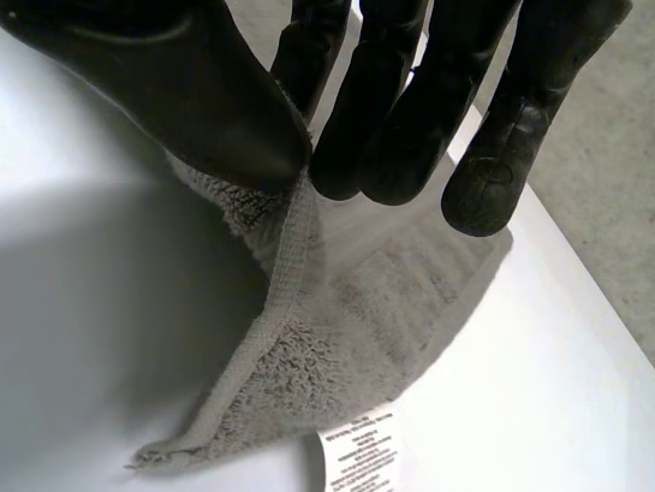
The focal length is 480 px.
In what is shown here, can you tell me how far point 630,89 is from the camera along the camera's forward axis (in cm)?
58.2

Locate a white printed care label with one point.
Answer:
[358,470]

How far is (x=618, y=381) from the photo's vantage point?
0.479 m

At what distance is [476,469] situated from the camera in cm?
24.2

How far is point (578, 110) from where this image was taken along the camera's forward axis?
2.027 ft

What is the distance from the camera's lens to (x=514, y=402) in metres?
0.301

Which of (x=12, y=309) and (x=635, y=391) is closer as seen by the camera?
(x=12, y=309)

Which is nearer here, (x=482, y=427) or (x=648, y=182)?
(x=482, y=427)

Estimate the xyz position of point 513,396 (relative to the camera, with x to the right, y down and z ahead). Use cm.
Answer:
(11.9, 9.6, 30.3)

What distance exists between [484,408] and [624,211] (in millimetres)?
478

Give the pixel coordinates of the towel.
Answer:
(323, 362)

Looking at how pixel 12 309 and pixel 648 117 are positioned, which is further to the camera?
pixel 648 117

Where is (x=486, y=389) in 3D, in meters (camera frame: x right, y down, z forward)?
(0.095, 0.086, 0.285)

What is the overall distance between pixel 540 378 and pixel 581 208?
38.7 cm

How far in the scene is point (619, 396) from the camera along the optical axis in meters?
0.456

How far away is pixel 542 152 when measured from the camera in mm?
652

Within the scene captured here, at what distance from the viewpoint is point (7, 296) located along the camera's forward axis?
136mm

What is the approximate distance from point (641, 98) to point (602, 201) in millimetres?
136

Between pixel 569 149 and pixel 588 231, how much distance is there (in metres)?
0.116
